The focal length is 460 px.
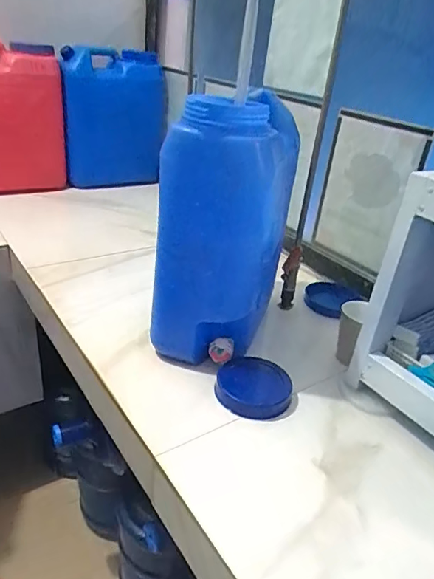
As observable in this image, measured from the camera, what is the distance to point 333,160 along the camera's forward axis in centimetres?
102.1

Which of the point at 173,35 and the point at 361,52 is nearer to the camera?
the point at 361,52

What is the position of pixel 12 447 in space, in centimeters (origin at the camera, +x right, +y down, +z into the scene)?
(-64.7, 50.0, 145.5)

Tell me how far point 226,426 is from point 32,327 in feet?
2.13

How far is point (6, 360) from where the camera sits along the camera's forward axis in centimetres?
112.6

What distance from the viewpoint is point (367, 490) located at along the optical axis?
597 mm

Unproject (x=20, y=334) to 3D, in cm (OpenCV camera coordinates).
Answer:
(-46.7, 10.8, 109.2)

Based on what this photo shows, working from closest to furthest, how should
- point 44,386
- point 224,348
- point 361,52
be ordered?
point 224,348 → point 361,52 → point 44,386

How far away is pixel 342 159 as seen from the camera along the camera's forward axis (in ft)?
3.32

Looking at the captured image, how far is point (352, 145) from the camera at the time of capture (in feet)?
3.22

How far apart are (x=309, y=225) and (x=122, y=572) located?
102.3 cm

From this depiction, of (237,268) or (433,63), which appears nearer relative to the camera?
(237,268)

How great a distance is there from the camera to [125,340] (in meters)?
0.82

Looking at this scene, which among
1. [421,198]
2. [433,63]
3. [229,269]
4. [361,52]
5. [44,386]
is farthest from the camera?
[44,386]

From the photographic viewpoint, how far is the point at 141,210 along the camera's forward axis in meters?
1.44

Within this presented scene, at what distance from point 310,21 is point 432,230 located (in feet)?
2.02

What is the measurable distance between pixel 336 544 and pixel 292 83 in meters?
0.96

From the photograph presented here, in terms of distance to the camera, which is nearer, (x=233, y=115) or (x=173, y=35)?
(x=233, y=115)

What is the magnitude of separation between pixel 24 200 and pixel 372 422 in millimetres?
1170

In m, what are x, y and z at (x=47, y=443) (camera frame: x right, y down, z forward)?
(-0.544, 0.495, 1.480)

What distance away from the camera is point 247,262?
0.68 m

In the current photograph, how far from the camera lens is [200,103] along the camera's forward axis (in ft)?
1.94

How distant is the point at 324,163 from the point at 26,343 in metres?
0.82
